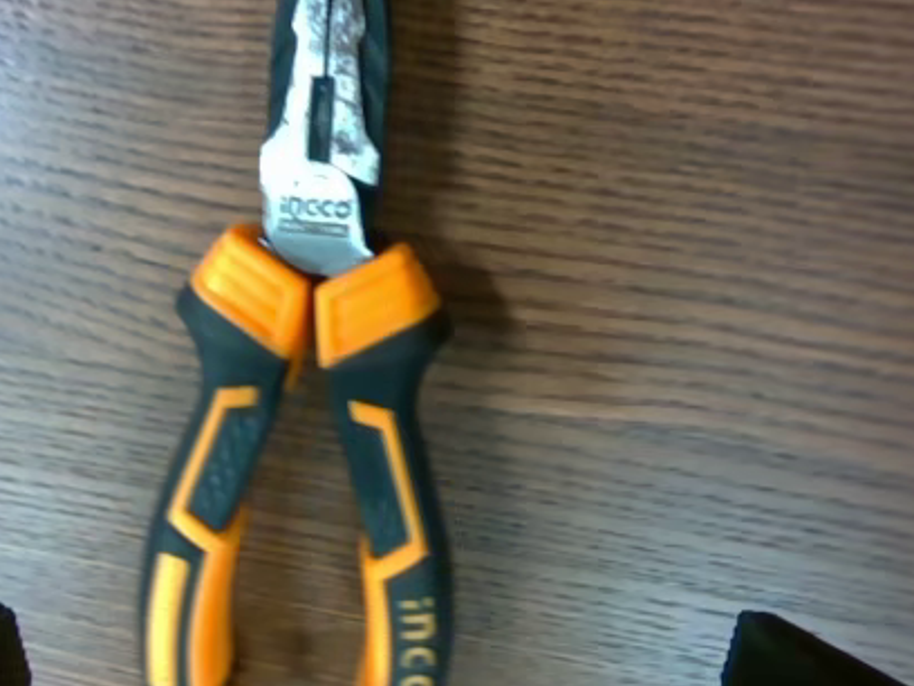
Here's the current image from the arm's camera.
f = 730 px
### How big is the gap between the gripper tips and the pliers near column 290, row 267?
About 54 mm.

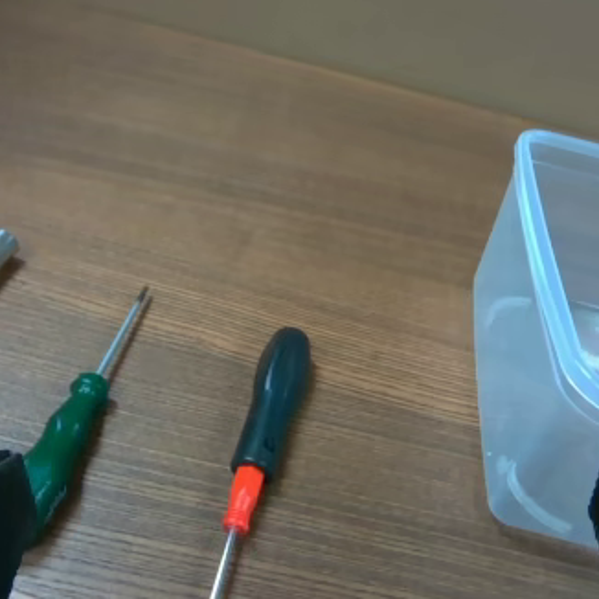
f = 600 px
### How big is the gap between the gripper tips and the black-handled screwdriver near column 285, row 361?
About 175 mm.

